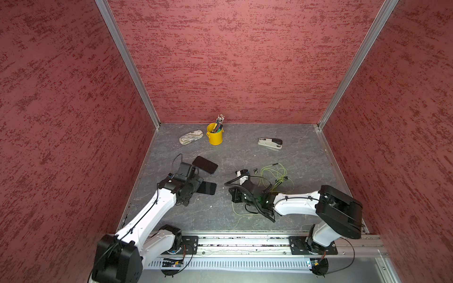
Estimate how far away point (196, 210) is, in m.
0.86
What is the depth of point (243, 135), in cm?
117.8
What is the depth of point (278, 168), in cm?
101.4
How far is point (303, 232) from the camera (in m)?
0.82
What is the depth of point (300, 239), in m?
0.77
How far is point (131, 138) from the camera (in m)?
0.96
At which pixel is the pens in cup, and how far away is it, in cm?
(217, 127), 104.9 cm
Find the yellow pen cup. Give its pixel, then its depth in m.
(215, 139), 1.086 m
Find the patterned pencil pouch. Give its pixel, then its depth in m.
(193, 135), 1.126 m
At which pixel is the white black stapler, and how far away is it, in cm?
(272, 143), 108.8 cm
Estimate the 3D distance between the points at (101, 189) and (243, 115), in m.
0.89
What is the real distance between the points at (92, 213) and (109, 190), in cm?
11.7
